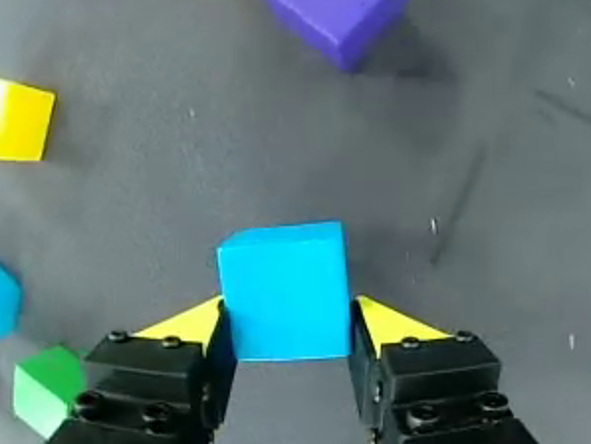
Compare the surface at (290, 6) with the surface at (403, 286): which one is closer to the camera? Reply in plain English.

The surface at (290, 6), it seems.

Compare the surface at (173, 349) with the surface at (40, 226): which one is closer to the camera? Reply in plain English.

The surface at (173, 349), it seems.

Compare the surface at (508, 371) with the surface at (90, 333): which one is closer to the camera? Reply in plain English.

The surface at (508, 371), it seems.

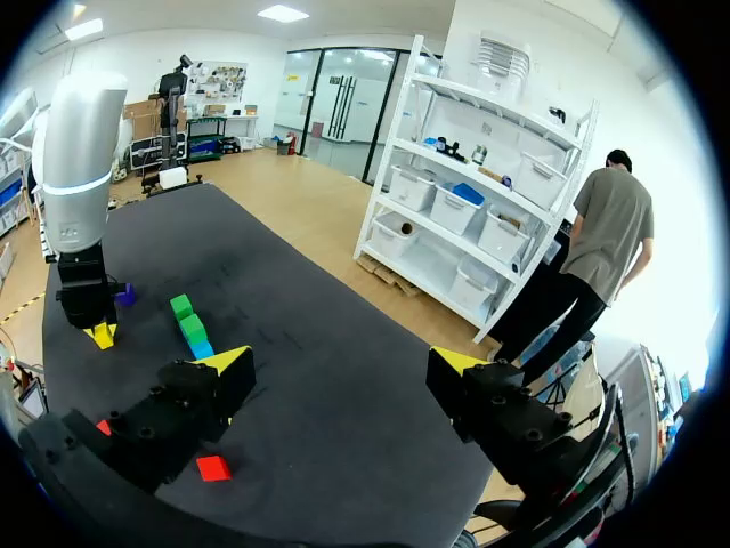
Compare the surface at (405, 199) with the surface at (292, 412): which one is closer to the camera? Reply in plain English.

The surface at (292, 412), it seems.

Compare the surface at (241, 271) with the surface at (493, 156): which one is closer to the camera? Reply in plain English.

The surface at (241, 271), it seems.

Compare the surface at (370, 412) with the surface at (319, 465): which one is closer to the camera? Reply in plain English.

The surface at (319, 465), it seems.

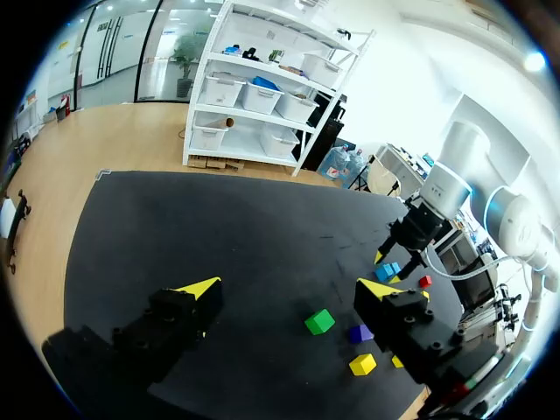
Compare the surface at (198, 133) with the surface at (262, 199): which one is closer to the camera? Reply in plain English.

The surface at (262, 199), it seems.

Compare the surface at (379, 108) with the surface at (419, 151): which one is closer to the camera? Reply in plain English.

The surface at (379, 108), it seems.

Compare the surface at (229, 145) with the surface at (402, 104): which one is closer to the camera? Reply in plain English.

The surface at (229, 145), it seems.

